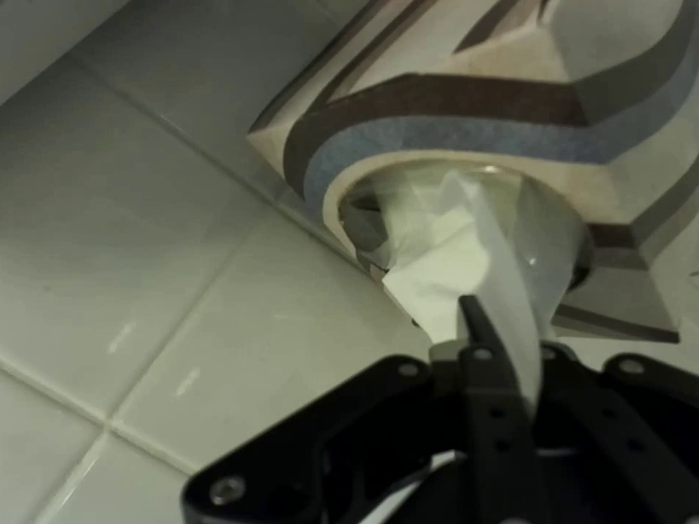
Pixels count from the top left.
Which one is deeper in the image, point (x=264, y=411) or the striped tissue box located at (x=489, y=131)?
Answer: point (x=264, y=411)
Estimate depth: the white tissue located at (x=463, y=265). Use millimetres.
Answer: 150
distance from the striped tissue box located at (x=489, y=131) to the white tissue located at (x=463, y=265), in millimetres?
Answer: 38
Measure the straight-line distance from point (x=264, y=411) to point (x=619, y=183). Use millimetres.
Answer: 156
